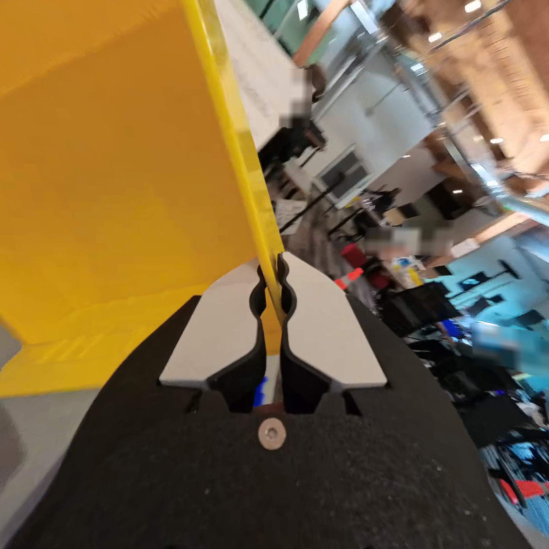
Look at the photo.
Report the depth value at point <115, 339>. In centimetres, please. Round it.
Approx. 20 cm
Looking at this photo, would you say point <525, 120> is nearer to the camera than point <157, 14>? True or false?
False
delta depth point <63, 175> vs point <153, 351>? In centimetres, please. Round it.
Approx. 12 cm
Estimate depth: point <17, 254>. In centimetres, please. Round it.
Approx. 23 cm
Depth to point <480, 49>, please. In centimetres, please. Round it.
Approx. 346 cm
